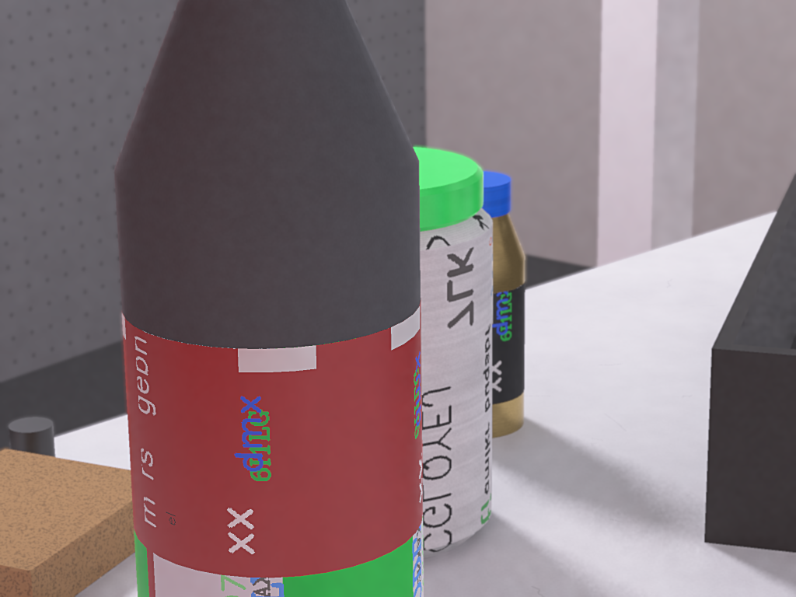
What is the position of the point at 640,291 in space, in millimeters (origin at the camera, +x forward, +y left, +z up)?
(1013, -126, 4)

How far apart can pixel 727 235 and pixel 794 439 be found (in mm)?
435

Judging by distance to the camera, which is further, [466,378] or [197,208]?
[466,378]

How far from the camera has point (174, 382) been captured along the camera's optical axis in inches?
18.50

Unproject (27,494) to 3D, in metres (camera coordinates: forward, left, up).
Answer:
(0.710, 0.135, -0.072)

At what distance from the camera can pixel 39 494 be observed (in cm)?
71.0

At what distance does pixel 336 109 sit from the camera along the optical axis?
458 mm

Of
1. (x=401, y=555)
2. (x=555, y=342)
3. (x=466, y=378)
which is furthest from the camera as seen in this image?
(x=555, y=342)

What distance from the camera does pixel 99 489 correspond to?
714 mm

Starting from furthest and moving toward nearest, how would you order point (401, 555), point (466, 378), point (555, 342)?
point (555, 342)
point (466, 378)
point (401, 555)

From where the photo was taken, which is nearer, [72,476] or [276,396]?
[276,396]

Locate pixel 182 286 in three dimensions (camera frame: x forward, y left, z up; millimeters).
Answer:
(461, 51, 3)

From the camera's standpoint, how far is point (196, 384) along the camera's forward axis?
467 millimetres

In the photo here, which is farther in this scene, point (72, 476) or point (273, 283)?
point (72, 476)

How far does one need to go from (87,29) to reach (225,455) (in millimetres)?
3344

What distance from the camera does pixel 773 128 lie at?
4028 mm

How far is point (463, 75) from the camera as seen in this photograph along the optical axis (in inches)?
177.30

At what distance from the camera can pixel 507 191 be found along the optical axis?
2.612 feet

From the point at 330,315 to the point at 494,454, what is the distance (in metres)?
0.345

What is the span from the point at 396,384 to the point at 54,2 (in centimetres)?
328.1

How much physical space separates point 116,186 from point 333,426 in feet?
0.260

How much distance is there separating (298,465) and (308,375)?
23 millimetres

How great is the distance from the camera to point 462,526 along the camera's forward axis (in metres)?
0.701
